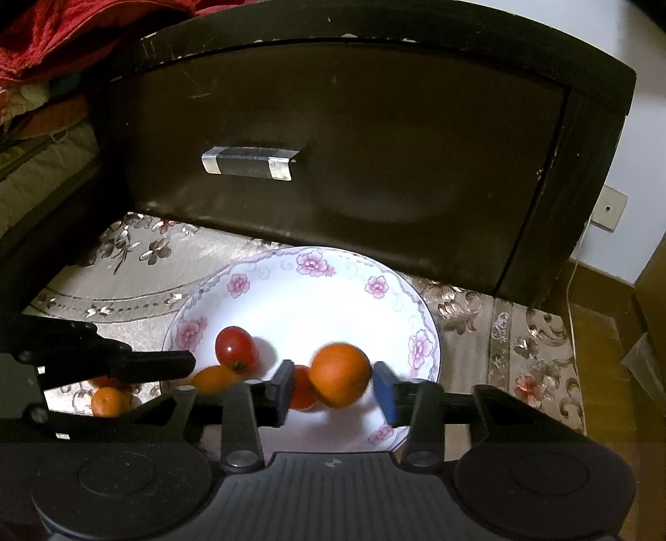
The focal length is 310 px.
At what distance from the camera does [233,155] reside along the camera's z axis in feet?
0.730

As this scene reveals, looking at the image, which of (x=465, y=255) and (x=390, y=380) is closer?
(x=390, y=380)

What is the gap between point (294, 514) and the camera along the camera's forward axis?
0.136 ft

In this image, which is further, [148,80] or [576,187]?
[148,80]

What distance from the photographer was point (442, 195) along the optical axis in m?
0.204

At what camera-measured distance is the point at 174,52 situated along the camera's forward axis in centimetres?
17.5

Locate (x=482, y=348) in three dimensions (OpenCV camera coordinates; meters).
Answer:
(0.111, 0.041, 0.213)

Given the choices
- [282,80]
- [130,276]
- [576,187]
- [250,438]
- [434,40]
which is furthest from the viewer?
[130,276]

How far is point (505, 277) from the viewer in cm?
22.5

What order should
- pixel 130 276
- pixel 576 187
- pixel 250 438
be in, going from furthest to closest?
pixel 130 276 > pixel 576 187 > pixel 250 438

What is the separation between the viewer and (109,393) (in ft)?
0.534

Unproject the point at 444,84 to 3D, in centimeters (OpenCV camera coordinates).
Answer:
(6.7, -12.8, 14.9)

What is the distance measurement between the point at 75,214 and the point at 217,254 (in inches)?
9.70

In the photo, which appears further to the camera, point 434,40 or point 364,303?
point 364,303

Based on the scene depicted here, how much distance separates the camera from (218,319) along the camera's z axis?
0.220m

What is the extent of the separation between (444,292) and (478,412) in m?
0.182

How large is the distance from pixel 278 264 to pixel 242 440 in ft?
0.631

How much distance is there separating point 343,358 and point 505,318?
16.9 cm

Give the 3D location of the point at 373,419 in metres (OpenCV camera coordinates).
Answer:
(0.022, 0.073, 0.169)

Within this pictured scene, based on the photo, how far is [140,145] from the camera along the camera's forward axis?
0.267 meters

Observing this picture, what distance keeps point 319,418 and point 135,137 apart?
0.341m

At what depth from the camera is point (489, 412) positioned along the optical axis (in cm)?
7.0

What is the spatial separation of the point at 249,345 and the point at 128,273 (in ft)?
0.649
